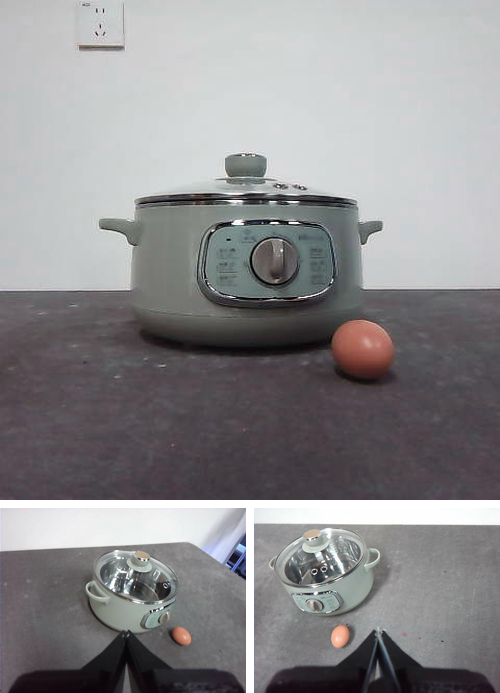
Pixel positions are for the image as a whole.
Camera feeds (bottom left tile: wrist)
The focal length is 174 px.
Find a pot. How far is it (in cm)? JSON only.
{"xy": [127, 610], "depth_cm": 41.3}
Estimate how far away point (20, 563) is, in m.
0.625
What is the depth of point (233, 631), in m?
0.598
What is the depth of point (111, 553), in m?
0.529
